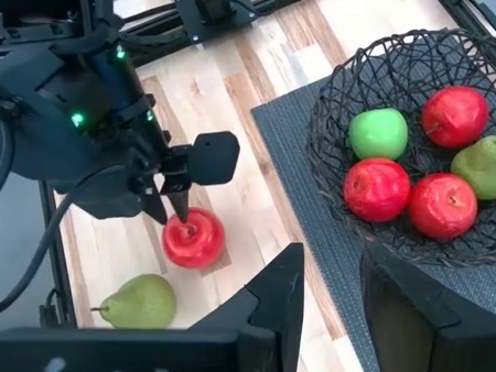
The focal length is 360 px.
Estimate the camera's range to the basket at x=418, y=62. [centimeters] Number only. 54.2
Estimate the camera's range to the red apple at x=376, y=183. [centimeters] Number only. 43.0
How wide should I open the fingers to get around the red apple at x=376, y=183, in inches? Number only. 3.1
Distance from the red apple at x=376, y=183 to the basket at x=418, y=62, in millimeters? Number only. 237
